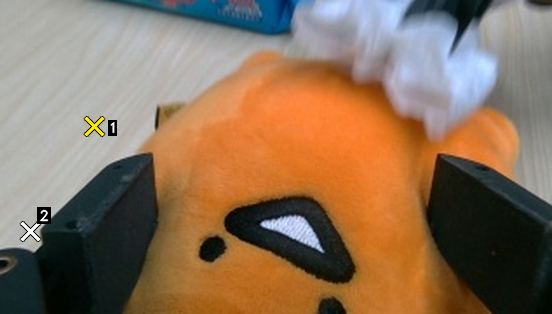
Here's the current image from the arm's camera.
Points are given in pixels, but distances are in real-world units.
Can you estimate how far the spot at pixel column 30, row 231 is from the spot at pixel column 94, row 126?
Around 0.07 metres.
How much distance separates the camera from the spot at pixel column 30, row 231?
About 0.18 metres from the camera.
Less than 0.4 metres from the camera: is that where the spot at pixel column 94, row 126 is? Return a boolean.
true
